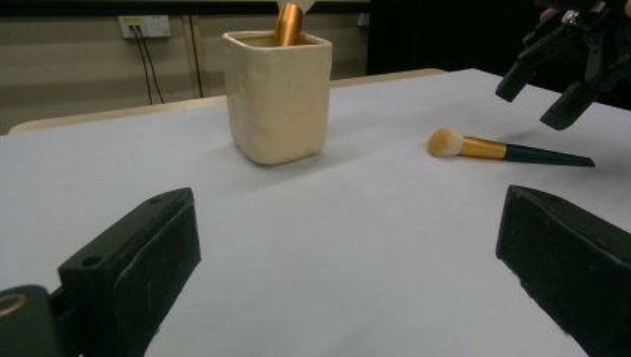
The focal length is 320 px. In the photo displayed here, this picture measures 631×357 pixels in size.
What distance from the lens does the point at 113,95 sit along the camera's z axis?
1297mm

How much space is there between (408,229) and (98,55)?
139.9cm

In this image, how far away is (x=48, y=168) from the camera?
29.0 cm

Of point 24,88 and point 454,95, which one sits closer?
point 454,95

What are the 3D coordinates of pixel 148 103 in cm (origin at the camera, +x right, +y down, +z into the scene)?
(-72.2, -32.4, 138.0)

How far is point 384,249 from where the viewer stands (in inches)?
8.84

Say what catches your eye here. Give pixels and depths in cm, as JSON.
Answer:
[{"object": "cup", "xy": [276, 95], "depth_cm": 26.9}]

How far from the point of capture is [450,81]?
603mm

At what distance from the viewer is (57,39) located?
1114 millimetres

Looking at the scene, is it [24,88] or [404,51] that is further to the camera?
[404,51]

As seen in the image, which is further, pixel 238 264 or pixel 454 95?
pixel 454 95

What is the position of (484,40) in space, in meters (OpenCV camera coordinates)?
(0.637, -0.522, 1.215)

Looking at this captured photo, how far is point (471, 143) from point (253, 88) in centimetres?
22.8

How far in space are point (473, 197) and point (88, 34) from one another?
1.404 metres

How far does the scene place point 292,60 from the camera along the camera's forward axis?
26.1 centimetres

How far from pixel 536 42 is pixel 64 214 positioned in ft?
1.507

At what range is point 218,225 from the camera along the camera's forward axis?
23.7 centimetres

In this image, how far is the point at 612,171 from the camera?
33.7 cm
